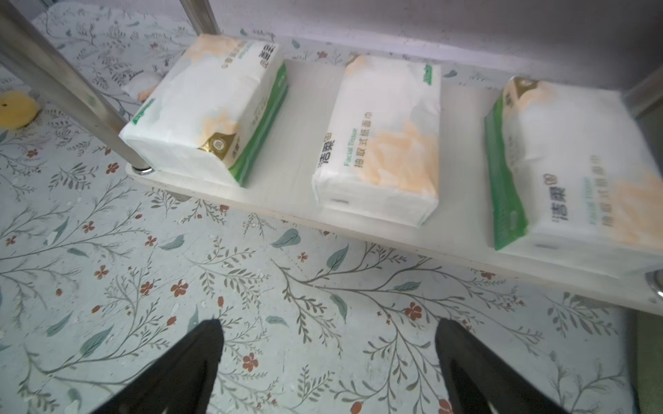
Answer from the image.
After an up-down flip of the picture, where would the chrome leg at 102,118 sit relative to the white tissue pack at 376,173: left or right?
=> left
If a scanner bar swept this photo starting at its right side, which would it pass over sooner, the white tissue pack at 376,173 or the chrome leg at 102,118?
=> the white tissue pack
